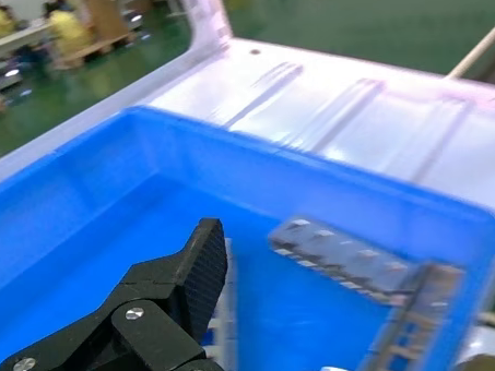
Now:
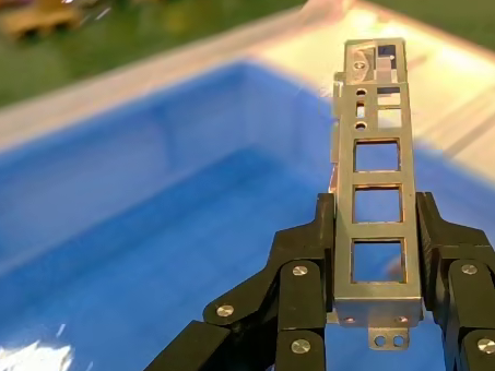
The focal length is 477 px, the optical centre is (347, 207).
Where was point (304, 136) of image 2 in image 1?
[189, 159]
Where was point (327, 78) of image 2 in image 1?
[214, 107]
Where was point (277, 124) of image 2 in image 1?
[167, 154]
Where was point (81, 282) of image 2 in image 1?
[26, 312]
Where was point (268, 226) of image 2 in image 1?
[173, 235]
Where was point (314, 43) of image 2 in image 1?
[200, 80]
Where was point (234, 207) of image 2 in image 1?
[144, 227]
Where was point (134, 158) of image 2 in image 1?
[51, 207]
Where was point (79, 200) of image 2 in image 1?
[12, 249]
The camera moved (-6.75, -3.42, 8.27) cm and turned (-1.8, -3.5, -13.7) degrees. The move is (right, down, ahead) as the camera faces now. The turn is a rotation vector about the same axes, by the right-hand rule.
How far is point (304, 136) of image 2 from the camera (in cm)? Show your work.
Match in image 1: (189, 159)
Lens distortion: small
With the camera's turn undone = (189, 159) rotated by (1.8, 3.5, 13.7) degrees = (237, 113)
Shift in x = 237 - 304 = -67 px
Pixels from centre = 237 - 347 = -110 px
Depth = (focal length * move right - pixels from centre * move ahead) / shift = (477 * (-6.75) - (-110) * 8.27) / (-67) = (-3219.75 - (-909.7)) / (-67) = -2310.05 / (-67) = 34.5 cm
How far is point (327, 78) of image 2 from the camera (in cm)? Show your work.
Match in image 1: (214, 107)
Lens distortion: small
With the camera's turn undone = (214, 107) rotated by (1.8, 3.5, 13.7) degrees = (273, 68)
Shift in x = 273 - 327 = -54 px
Pixels from centre = 273 - 347 = -74 px
Depth = (focal length * move right - pixels from centre * move ahead) / shift = (477 * (-6.75) - (-74) * 8.27) / (-54) = (-3219.75 - (-611.98)) / (-54) = -2607.77 / (-54) = 48.3 cm
